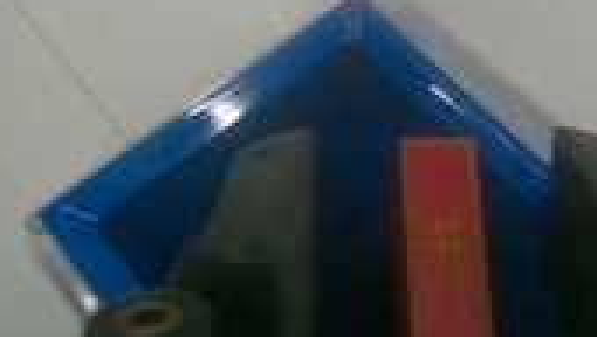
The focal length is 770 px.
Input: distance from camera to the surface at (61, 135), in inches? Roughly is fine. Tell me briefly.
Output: The distance between the lens and the surface at (61, 135) is 7 inches.
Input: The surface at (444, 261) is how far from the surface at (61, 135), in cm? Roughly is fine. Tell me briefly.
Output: A string stretched from the surface at (61, 135) to the surface at (444, 261) would measure 12 centimeters.
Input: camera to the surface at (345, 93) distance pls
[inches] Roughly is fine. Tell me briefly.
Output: The surface at (345, 93) appears at a camera distance of 6 inches.
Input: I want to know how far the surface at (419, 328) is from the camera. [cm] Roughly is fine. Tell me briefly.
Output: The estimated depth of the surface at (419, 328) from the camera is 8 centimeters.
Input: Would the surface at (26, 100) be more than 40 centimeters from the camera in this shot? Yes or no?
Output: No.
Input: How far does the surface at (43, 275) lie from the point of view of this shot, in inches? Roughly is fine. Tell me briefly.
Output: From the lens, the surface at (43, 275) is about 6 inches away.
